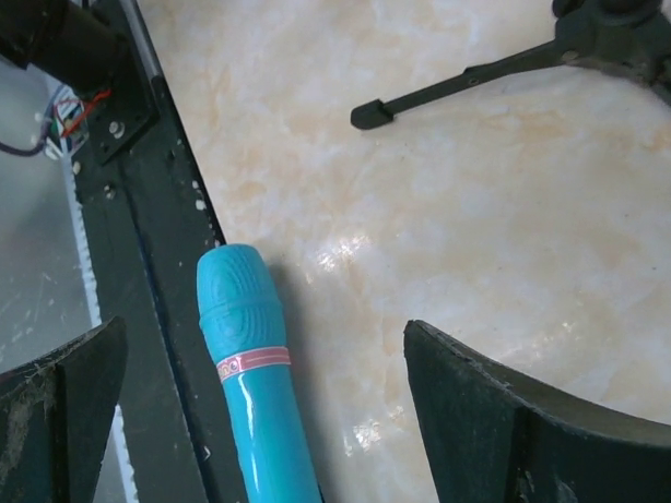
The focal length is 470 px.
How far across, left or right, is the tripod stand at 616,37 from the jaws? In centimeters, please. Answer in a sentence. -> Centering the tool tip on the tripod stand at 616,37 calls for a sideways translation of 13.1cm to the right.
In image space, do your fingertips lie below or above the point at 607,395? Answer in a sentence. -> In the image, the fingertips are above the point at 607,395.
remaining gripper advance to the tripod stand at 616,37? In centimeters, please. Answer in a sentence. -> In the pointing direction, the distance still to close between the jaws and the tripod stand at 616,37 is 9.7cm.
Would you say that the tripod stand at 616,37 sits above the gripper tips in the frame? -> Yes.
